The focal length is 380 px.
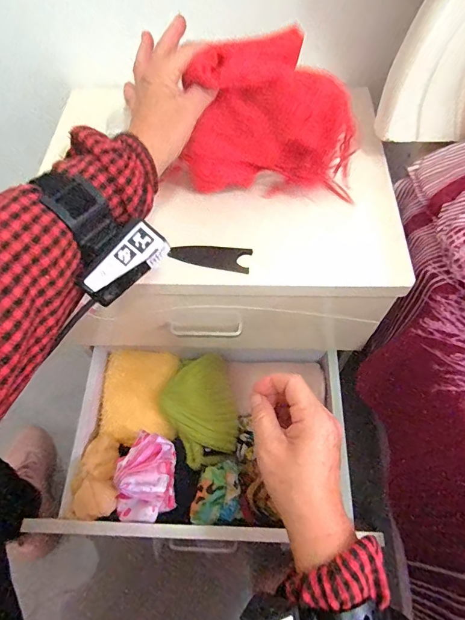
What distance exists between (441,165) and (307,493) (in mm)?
410

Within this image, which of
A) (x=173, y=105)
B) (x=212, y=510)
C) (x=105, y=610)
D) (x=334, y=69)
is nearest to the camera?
(x=173, y=105)

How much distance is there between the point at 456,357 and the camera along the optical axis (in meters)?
0.394

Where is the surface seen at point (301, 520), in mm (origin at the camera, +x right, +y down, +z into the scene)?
(48, 146, 265)

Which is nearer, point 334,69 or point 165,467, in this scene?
point 165,467

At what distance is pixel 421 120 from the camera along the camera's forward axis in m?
0.467

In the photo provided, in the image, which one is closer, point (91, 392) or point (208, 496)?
point (208, 496)

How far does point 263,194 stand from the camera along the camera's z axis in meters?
0.496

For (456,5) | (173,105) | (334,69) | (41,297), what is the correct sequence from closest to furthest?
(41,297) < (173,105) < (456,5) < (334,69)

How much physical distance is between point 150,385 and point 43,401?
0.953ft

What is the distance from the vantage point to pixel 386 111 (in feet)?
1.532

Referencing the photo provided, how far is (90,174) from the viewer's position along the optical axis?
0.920 ft

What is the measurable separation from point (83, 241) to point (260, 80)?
20.8 cm

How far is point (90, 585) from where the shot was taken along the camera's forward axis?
73.0 cm

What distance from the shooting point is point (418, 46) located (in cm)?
41.7

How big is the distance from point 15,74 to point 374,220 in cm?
53.9

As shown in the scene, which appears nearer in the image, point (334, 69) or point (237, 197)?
point (237, 197)

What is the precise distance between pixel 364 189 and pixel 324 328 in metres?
0.251

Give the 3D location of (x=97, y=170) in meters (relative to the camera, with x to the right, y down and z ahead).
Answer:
(-0.100, -0.103, 0.282)

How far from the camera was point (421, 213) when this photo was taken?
47.4 centimetres

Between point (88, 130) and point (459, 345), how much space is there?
15.58 inches

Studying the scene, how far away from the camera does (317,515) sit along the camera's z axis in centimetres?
26.4

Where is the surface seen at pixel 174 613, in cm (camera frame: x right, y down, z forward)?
(-10.2, 53.7, 67.7)
